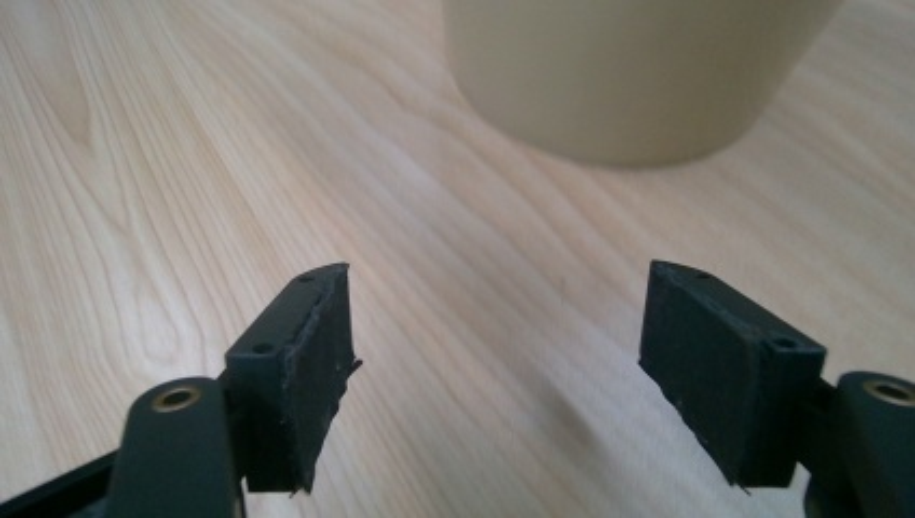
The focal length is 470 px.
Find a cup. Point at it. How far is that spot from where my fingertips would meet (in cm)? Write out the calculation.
Where the fingertips would meet: at (493, 286), depth ≈ 11.2 cm
Cup: at (624, 80), depth ≈ 14.2 cm
Ahead = object depth − fingertip depth = 14.2 − 11.2 = 3.0 cm
Right of the fingertips ≈ 4.2 cm
Down from the fingertips ≈ -6.0 cm
Total distance = √(ahead² + right² + down²) = √(3.0² + 4.2² + (-6.0)²) = 7.9 cm
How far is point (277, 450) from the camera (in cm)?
6.4
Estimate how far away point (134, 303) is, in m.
0.143
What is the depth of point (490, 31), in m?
0.153
